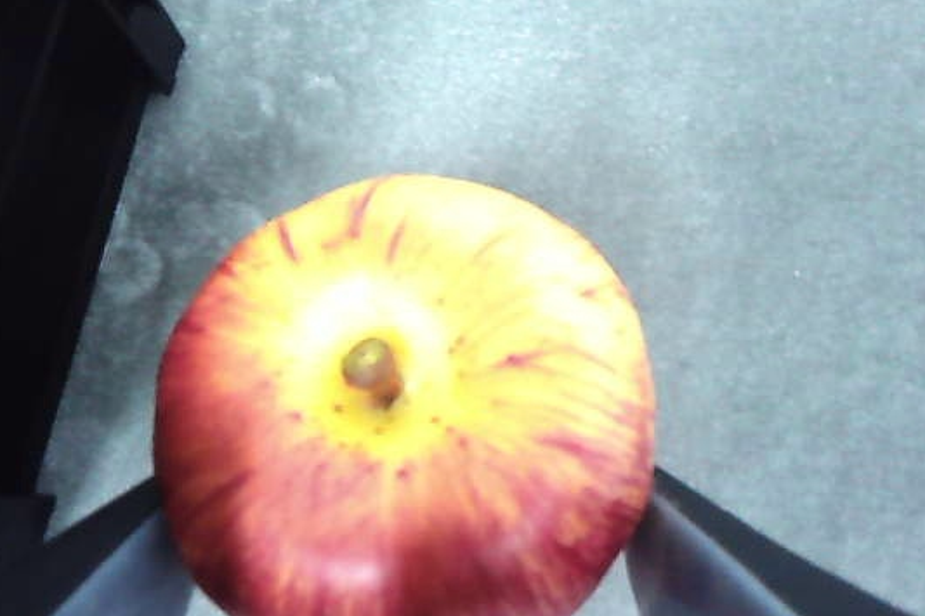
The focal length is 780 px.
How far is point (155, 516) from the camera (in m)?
0.113
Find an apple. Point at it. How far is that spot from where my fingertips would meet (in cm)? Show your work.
Where the fingertips would meet: at (417, 474), depth ≈ 13.4 cm
Apple: at (406, 420), depth ≈ 9.8 cm
Ahead = object depth - fingertip depth = 9.8 - 13.4 = -3.6 cm
Right of the fingertips ≈ -0.1 cm
Down from the fingertips ≈ -1.4 cm
Distance = √(ahead² + right² + down²) = √((-3.6)² + (-0.1)² + (-1.4)²) = 3.9 cm
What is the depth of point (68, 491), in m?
0.160
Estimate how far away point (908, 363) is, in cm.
15.4
